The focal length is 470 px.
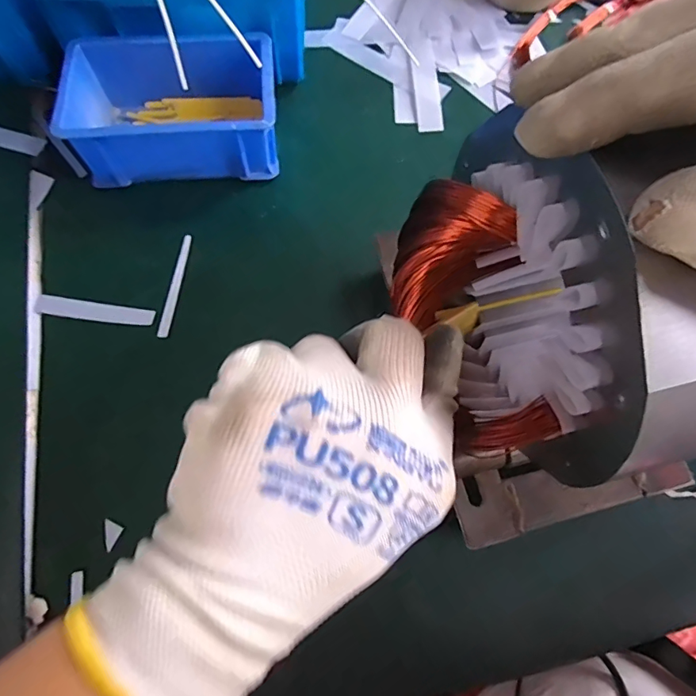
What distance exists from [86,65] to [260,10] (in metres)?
0.137

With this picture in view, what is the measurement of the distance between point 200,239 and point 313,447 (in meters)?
0.253

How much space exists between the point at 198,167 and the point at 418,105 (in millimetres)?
190

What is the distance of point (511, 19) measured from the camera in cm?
43.9

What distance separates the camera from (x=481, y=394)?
22.4 centimetres

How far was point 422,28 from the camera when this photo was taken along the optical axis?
41.9 cm

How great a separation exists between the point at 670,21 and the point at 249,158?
274mm

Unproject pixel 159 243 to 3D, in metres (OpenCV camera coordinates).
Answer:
(-0.137, -0.076, 0.338)

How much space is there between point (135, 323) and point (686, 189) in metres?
0.304

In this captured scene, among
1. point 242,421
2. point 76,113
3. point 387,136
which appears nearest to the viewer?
point 242,421

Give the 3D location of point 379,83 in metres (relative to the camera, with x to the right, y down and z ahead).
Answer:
(0.027, -0.230, 0.405)

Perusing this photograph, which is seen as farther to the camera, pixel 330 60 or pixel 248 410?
pixel 330 60

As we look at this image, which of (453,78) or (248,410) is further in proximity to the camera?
(453,78)

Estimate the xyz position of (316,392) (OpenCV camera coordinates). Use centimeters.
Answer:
(-0.9, 1.3, 14.0)

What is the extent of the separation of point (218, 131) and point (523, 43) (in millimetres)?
288

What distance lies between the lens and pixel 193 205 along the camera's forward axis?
0.349 metres

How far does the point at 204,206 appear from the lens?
34.9cm

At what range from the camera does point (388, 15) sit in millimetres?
424

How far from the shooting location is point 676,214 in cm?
10.6

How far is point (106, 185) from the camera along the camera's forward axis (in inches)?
13.72

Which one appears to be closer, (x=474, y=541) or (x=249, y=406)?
(x=249, y=406)

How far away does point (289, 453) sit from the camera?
132 millimetres

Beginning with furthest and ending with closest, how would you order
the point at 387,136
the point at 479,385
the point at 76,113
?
the point at 387,136, the point at 76,113, the point at 479,385
